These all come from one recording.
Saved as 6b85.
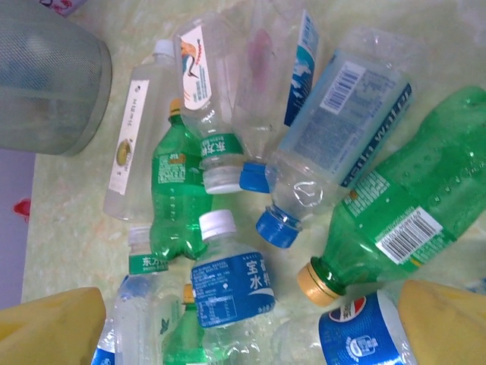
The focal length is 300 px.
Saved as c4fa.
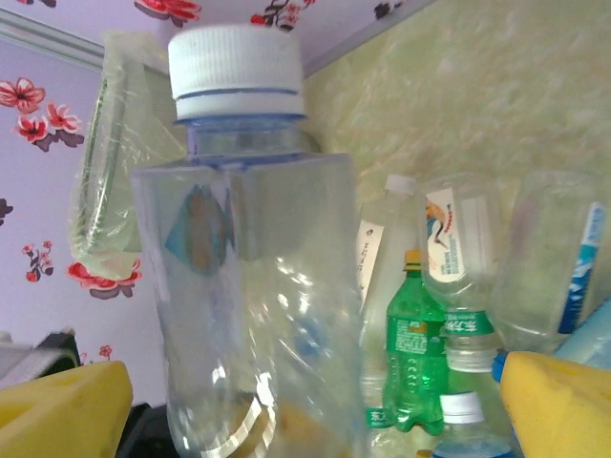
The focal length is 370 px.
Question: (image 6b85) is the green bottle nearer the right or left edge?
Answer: right

